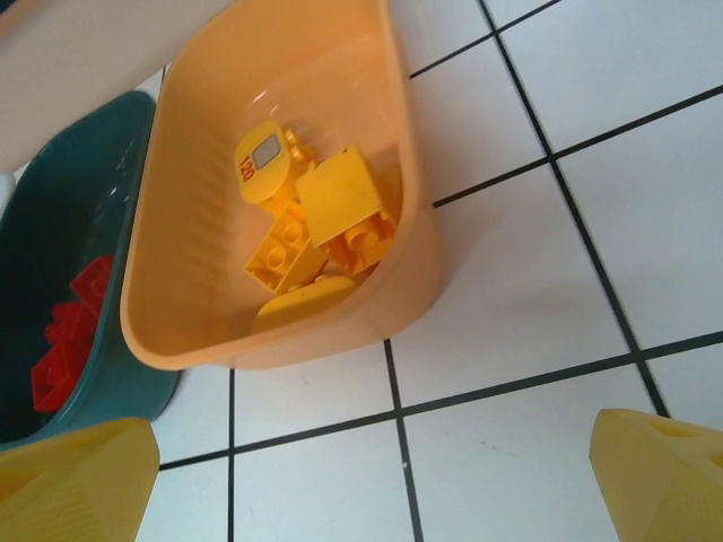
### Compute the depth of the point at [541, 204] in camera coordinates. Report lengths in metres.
approx. 0.208 metres

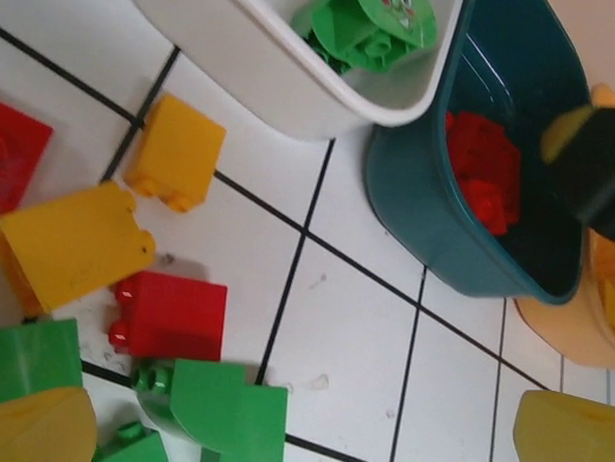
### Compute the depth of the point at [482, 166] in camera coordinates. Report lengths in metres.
approx. 0.342 metres

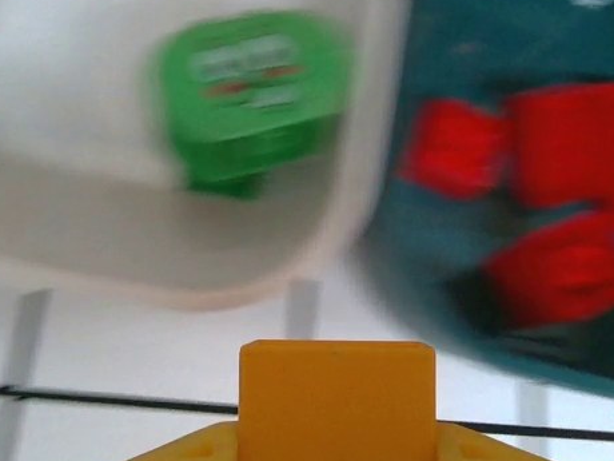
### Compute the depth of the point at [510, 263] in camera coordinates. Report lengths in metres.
approx. 0.200 metres

